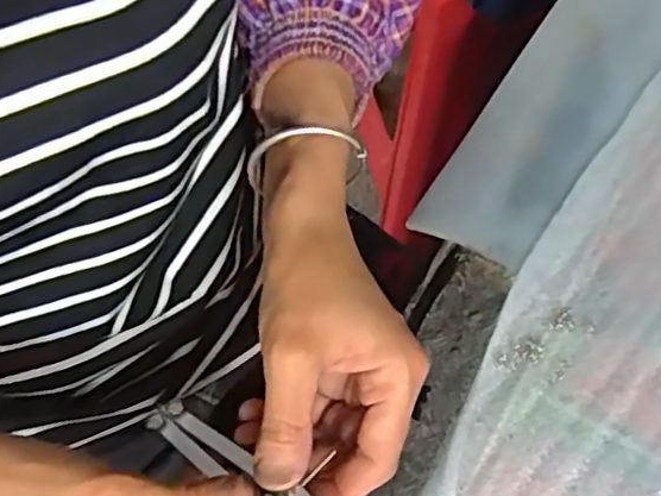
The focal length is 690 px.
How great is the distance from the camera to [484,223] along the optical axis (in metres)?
0.405

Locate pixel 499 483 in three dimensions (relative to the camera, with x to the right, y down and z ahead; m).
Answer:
(0.087, 0.121, 0.331)

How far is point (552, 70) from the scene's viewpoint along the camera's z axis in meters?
0.455

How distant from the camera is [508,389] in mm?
353

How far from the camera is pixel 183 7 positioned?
248 mm

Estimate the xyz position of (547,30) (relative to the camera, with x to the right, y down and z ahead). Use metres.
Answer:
(0.148, -0.142, 0.471)

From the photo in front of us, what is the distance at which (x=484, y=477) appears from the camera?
33.5cm

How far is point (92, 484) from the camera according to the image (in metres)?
0.247

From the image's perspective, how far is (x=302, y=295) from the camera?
10.68 inches

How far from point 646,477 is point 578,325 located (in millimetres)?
88

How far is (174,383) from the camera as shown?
1.333 feet

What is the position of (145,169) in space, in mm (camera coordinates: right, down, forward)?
(-69, -28, 281)

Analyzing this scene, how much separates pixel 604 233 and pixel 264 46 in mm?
214

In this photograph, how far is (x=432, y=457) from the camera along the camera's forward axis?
0.322m
